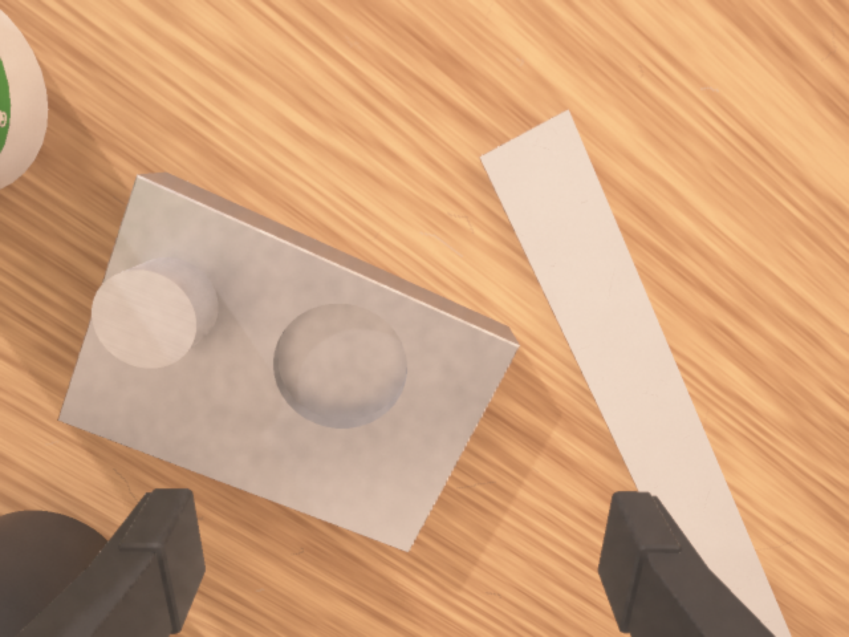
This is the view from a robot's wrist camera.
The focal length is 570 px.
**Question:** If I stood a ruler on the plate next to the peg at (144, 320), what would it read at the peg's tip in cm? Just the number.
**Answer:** 1.6

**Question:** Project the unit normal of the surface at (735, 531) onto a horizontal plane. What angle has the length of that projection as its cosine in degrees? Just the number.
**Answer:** 90

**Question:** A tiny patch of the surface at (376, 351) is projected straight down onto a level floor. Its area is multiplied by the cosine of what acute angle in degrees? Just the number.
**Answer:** 0

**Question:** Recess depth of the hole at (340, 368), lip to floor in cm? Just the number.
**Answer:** 0.5

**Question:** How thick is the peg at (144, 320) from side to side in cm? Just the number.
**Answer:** 2.4

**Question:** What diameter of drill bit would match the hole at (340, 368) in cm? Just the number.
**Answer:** 3.6

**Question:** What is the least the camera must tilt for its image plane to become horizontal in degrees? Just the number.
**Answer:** 16

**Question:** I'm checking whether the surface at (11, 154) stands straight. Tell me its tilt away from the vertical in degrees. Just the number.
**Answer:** 0

